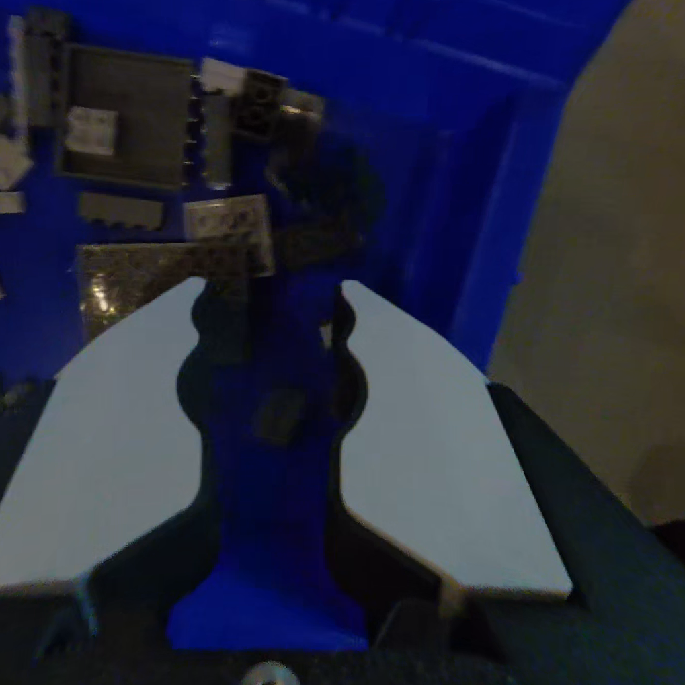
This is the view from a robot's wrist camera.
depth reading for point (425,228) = 222 mm
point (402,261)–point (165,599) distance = 175 mm
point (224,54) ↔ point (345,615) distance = 209 mm
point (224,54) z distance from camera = 192 mm
